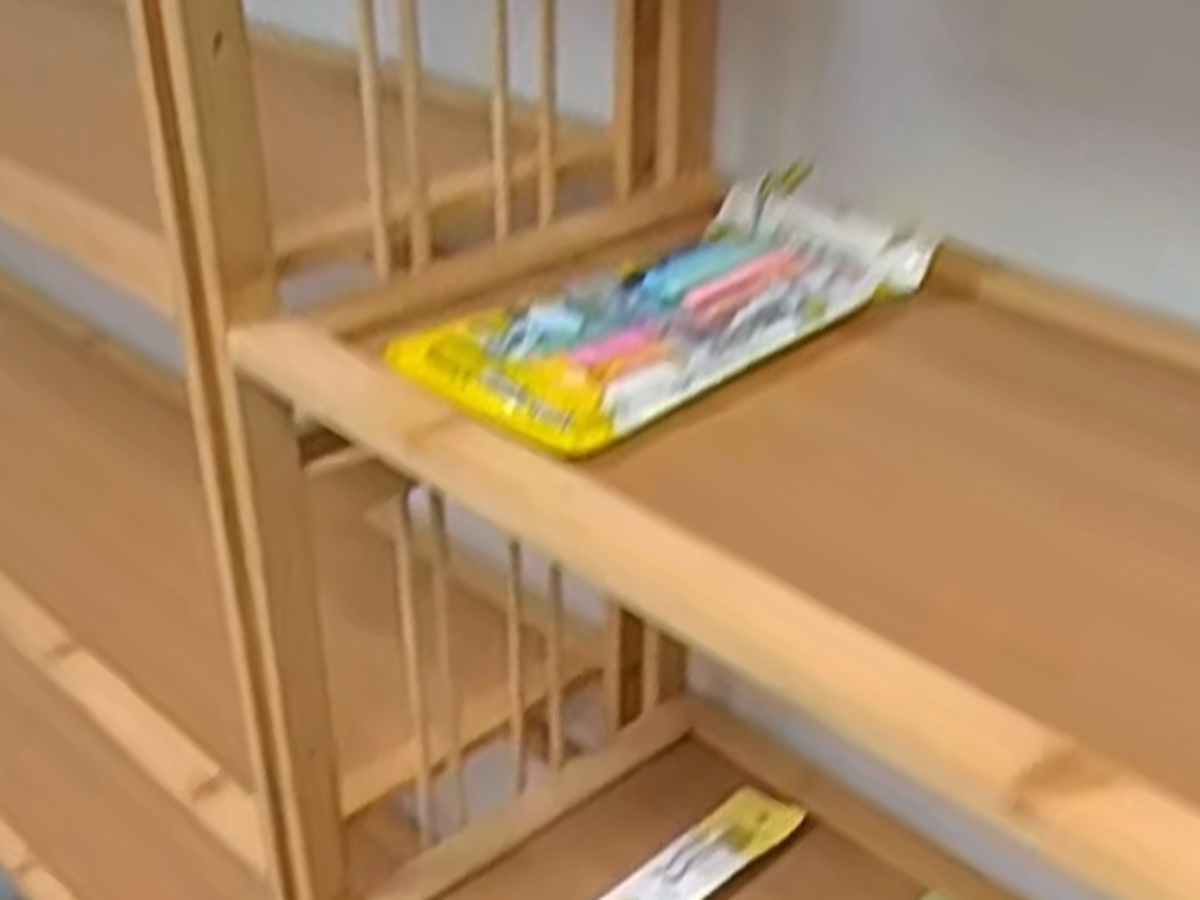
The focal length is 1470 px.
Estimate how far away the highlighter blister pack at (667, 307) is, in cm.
47.0
